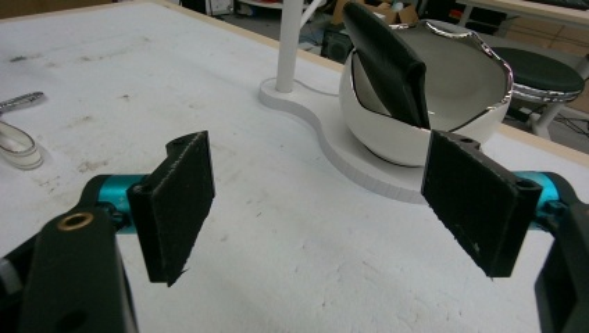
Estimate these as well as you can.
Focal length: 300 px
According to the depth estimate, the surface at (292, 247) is 8.3 inches from the camera.
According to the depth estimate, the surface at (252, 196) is 9.6 inches from the camera.
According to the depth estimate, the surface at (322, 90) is 15.5 inches from the camera.
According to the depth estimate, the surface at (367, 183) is 10.3 inches from the camera.
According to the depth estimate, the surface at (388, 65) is 7.6 inches from the camera.
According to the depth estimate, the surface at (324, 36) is 64.0 inches from the camera.
